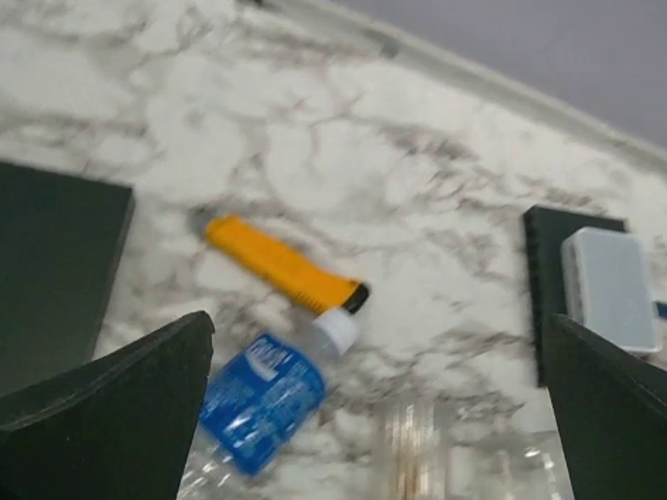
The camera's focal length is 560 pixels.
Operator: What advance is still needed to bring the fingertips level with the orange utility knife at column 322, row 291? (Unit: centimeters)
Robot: 15.8
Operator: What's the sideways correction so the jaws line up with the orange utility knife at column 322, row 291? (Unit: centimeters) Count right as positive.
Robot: -5.0
